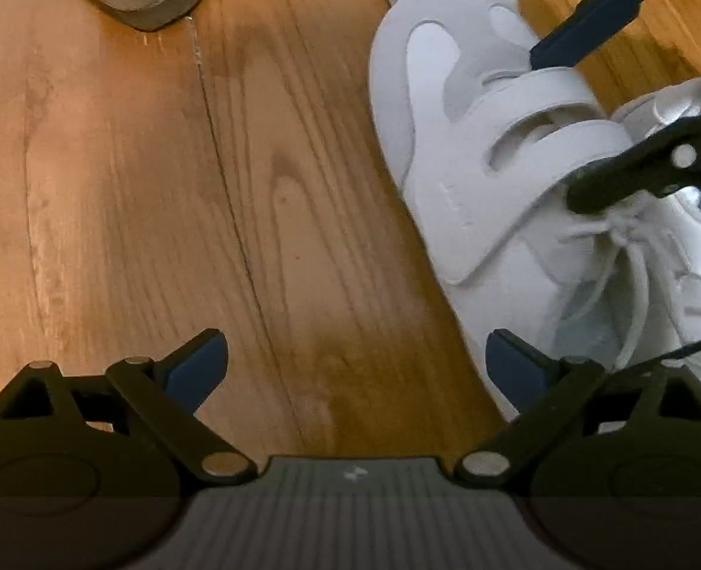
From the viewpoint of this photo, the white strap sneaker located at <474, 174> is 6.6 in away.
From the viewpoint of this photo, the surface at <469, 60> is 7.1 in away.
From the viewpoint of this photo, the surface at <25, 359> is 8.6 in away.
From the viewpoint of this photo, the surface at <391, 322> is 9.1 in away.
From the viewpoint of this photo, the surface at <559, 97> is 5.9 in away.
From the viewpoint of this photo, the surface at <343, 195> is 9.3 in away.
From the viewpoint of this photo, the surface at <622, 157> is 4.6 in away.
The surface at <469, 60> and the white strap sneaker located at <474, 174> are 2.4 in apart.
